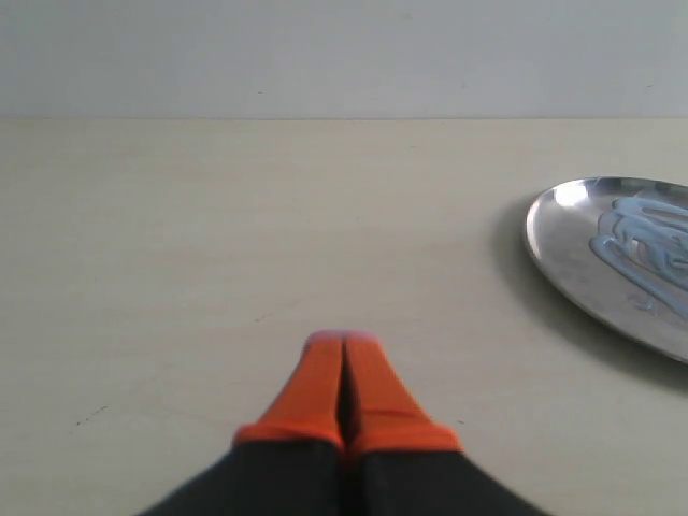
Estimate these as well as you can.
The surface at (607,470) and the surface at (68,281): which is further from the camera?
surface at (68,281)

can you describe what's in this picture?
a round, shiny metal dish sits on a pale wood-look tabletop, partly cut off by the right edge, with some light blue strands or squiggles on it. the gripper's orange fingertips poke up from the bottom, and there's a plain pale surface behind the table. the rest of the table is mostly bare, apart from a few small dark marks.

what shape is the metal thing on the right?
round, like a disc

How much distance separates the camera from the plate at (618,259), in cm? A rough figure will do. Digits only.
44

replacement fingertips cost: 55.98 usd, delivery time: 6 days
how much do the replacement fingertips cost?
the replacement fingertips cost 55.98 usd.

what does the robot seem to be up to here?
it's hard to say from one photo, since the gripper is just over the table and isn't clearly holding anything.

